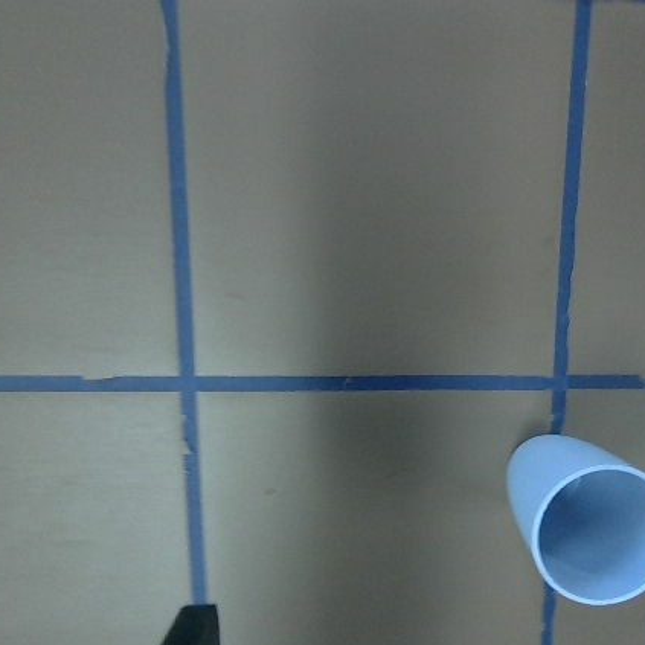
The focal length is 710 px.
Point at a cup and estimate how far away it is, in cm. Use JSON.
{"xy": [595, 519], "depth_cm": 44.9}
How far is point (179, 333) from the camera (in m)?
0.442
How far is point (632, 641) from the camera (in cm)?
50.5
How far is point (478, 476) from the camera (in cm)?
47.4
